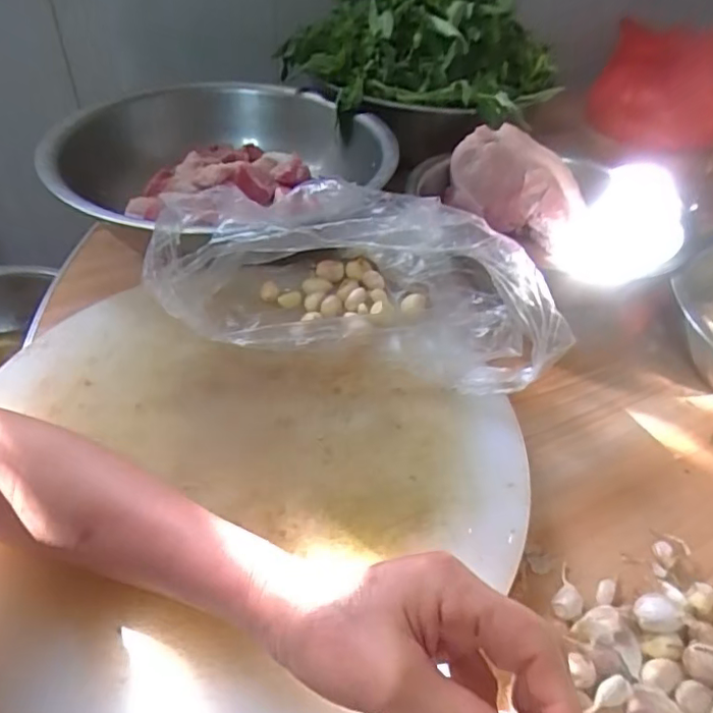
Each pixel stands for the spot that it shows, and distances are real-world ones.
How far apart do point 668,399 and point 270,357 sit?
1.172 feet

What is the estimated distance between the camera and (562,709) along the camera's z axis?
217 mm

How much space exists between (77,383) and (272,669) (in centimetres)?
27.2

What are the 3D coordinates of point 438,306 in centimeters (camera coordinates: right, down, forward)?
(7.0, -4.3, 49.2)

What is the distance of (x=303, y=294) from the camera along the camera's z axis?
0.526m

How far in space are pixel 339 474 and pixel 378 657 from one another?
0.616 ft

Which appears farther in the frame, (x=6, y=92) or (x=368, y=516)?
(x=6, y=92)

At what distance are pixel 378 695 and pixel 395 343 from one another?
29.5 cm

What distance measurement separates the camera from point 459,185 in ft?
2.105

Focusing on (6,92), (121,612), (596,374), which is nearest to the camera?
(121,612)

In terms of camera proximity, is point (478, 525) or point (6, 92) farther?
point (6, 92)

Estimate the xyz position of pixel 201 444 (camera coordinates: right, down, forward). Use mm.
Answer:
(-116, 66, 427)

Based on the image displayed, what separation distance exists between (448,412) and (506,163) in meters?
0.338

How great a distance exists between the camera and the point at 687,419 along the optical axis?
1.636ft

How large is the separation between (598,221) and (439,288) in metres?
0.314

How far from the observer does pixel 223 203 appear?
46.2cm

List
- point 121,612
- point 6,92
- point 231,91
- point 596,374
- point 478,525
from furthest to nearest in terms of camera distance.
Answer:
point 6,92 > point 231,91 > point 596,374 > point 478,525 > point 121,612

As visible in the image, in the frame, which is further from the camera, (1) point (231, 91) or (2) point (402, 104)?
(1) point (231, 91)

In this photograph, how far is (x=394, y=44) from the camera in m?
0.658

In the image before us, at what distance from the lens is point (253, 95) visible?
2.380ft

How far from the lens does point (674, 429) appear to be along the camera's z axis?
0.487 m

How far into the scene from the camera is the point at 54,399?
0.454m

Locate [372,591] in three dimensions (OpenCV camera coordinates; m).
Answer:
(0.007, 0.099, 0.241)
